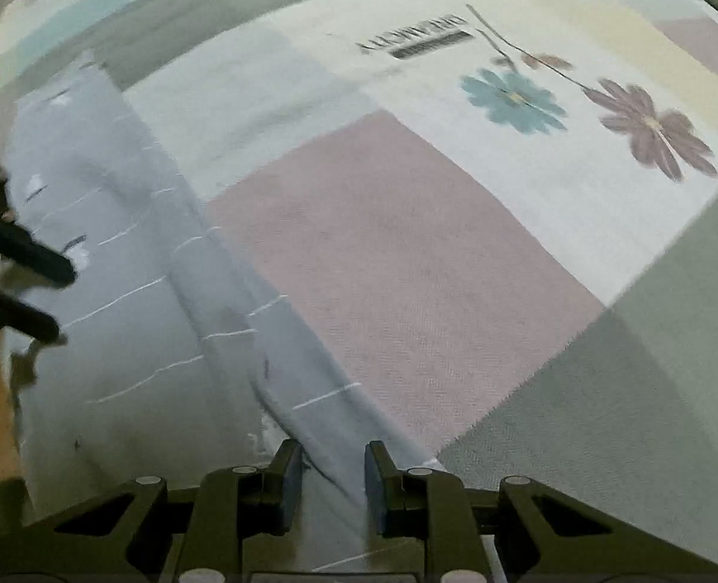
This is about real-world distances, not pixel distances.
| dist the point at <633, 165> to the point at <27, 513> | 40.8 cm |
| range the point at <558, 289> to the point at <236, 196> | 17.7 cm |
| the point at <27, 513> z-depth | 15.8 cm |
| range to the point at <236, 196> | 23.9 cm |
| the point at <558, 289> camera distance | 20.2 cm |
| the point at <199, 373> distance from the point at <380, 218> | 11.6 cm |
| the point at <8, 298> z-depth | 16.4 cm |
